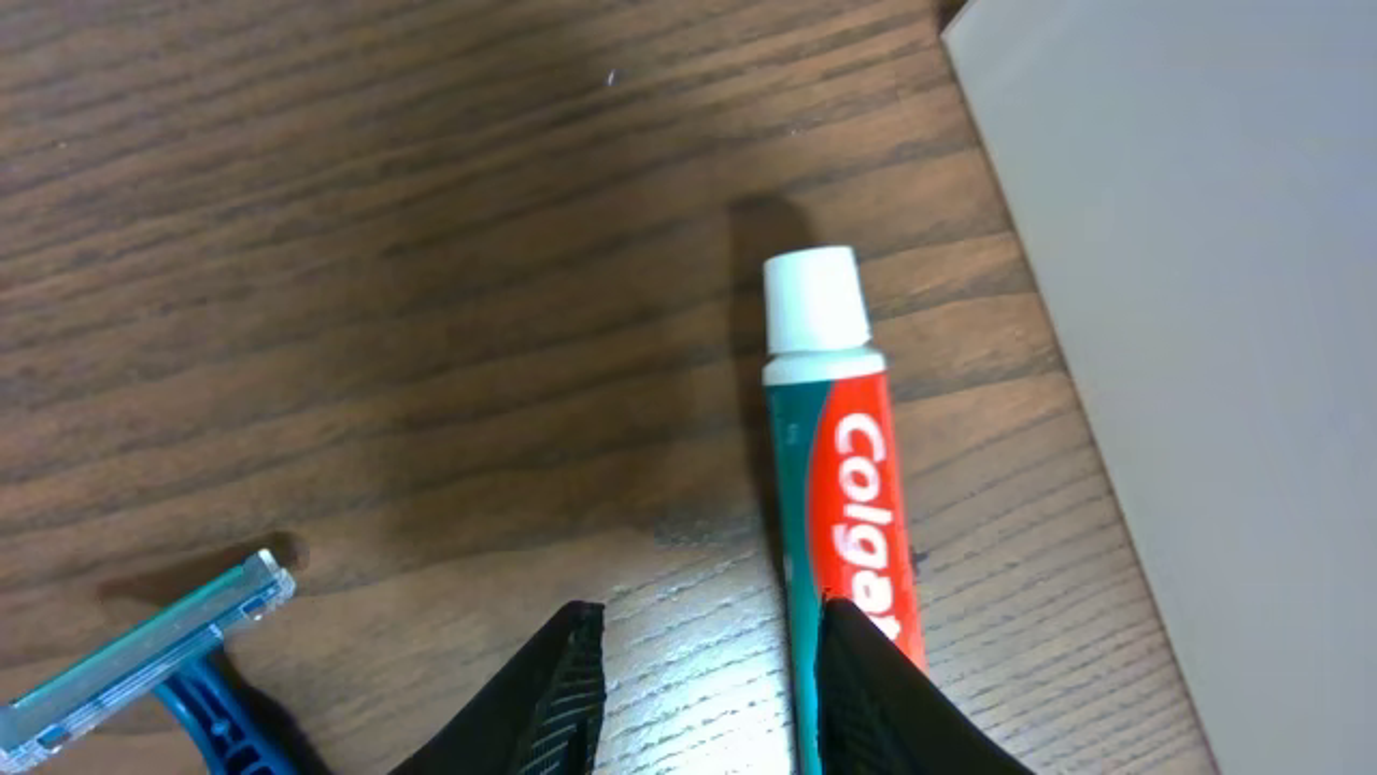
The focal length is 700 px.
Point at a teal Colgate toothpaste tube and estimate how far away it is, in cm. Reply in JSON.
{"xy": [825, 369], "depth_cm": 12.0}
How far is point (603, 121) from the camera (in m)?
0.138
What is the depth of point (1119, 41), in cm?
9.9
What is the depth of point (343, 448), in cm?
13.3
